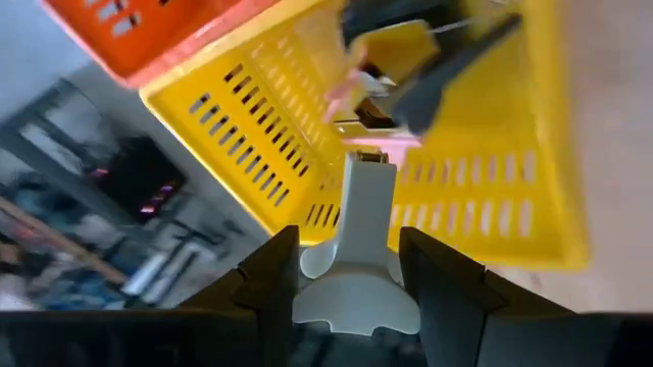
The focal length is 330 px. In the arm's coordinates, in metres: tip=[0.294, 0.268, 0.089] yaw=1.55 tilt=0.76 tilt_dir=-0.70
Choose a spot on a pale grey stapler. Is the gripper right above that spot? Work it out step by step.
Pale grey stapler: pixel (359, 254)
Where the gripper would land: (441, 110)
Offset right in the image ≈ 0.005 m, after correcting for the viewing angle (in raw pixels, the point is left of the landing spot)
Offset up in the image ≈ 0.016 m, after correcting for the viewing angle (in raw pixels, the point is below the landing spot)
Image right, in the arm's axes = (cos(yaw), sin(yaw)) = (cos(1.55), sin(1.55)) = (0.021, 1.000)
Image up, in the arm's axes = (-sin(yaw), cos(yaw)) = (-1.000, 0.021)
Move = offset right * image right + offset up * image up = 0.005 * (0.021, 1.000) + 0.016 * (-1.000, 0.021) = (-0.016, 0.005) m
New position = tip + move = (0.294, 0.268) + (-0.016, 0.005) = (0.278, 0.273) m
Length of the move = sqrt((-0.016)^2 + 0.005^2) = 0.017 m
Lined up (within 0.02 m)? 0.017 < 0.02, so yes
